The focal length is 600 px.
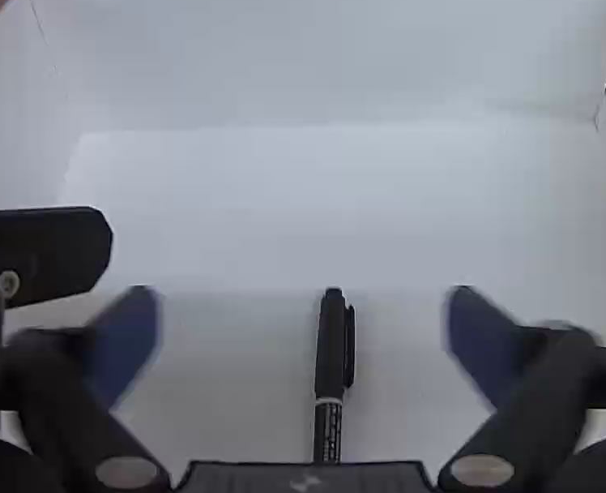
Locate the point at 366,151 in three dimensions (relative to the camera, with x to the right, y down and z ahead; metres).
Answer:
(0.033, -0.049, 0.306)

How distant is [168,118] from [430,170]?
5.61 inches

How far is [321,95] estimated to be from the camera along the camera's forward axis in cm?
30.3

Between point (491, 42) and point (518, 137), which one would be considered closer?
point (491, 42)

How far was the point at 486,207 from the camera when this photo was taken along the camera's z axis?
0.921ft

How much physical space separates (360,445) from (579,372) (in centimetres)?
15.1

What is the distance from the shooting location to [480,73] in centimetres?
28.8

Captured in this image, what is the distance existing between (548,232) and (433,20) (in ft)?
0.375

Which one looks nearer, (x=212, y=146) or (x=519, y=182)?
(x=519, y=182)

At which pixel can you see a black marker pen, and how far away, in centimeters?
[333,355], 22.7 centimeters

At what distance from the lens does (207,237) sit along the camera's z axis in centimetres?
28.3

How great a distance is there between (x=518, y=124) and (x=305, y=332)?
162 millimetres

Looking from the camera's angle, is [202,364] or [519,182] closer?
[202,364]

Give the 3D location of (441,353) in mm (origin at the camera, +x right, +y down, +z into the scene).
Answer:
(56, 45, 240)

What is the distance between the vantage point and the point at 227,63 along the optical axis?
0.289 m

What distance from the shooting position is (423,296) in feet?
0.843

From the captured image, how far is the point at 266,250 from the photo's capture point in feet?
0.907

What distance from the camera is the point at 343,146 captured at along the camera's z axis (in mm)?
310
